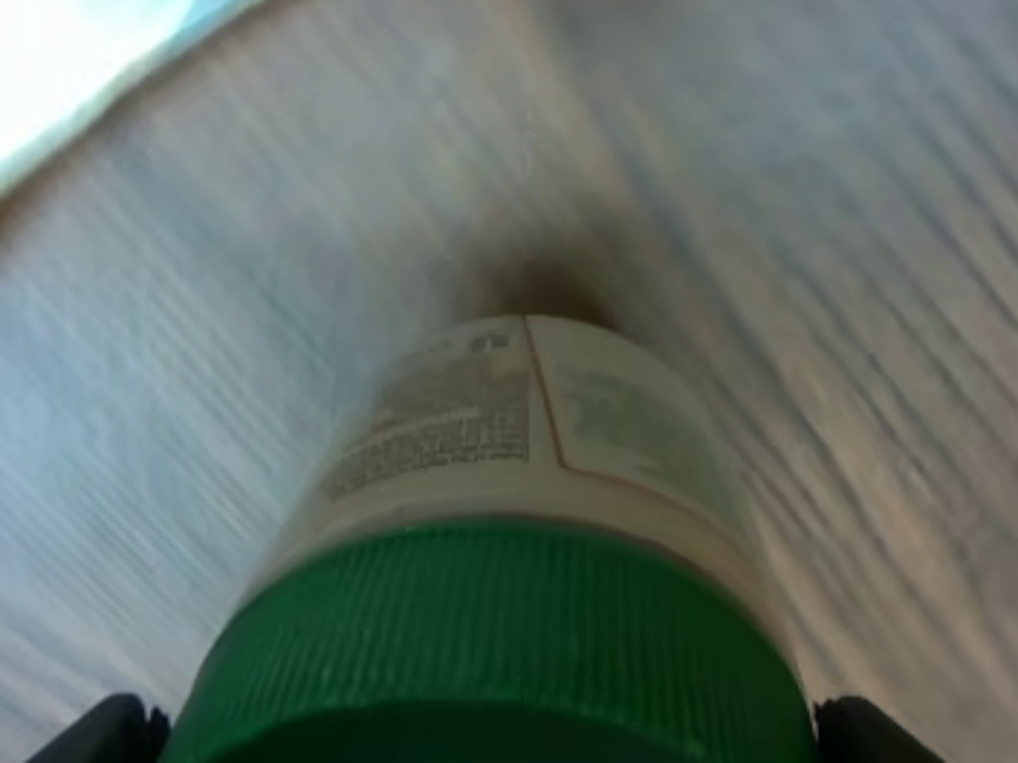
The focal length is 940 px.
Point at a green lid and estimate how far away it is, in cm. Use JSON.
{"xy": [467, 686], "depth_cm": 7.0}
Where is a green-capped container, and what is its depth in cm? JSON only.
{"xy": [493, 744], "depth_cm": 7.9}
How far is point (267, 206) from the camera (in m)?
0.17
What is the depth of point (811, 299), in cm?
17.4
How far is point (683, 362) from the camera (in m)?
0.18
